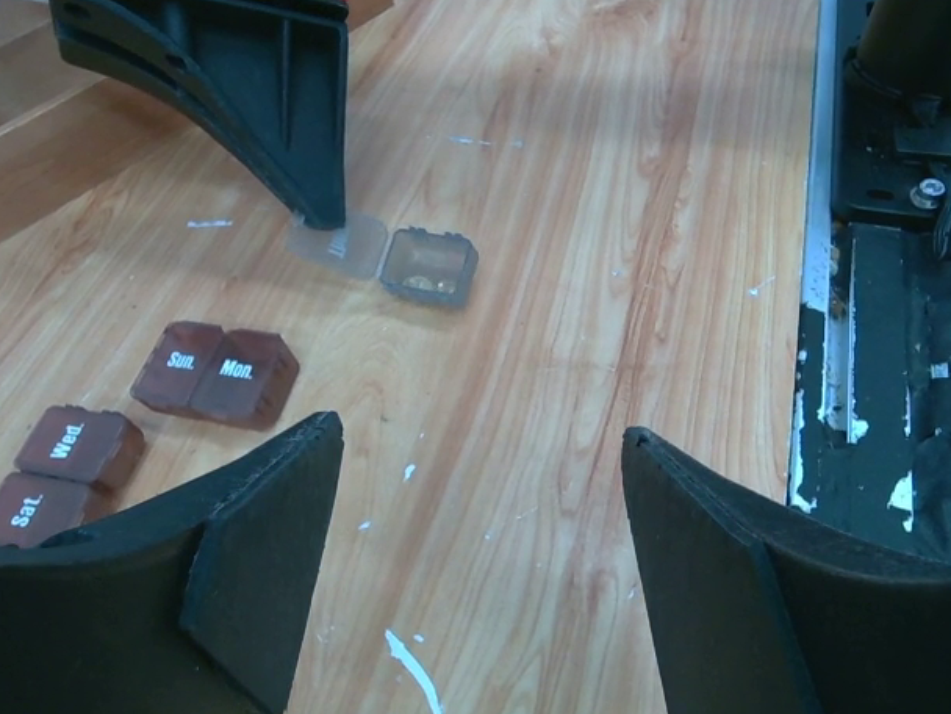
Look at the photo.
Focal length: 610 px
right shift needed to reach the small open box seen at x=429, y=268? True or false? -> False
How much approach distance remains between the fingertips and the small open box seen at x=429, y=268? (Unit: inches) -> 4.8
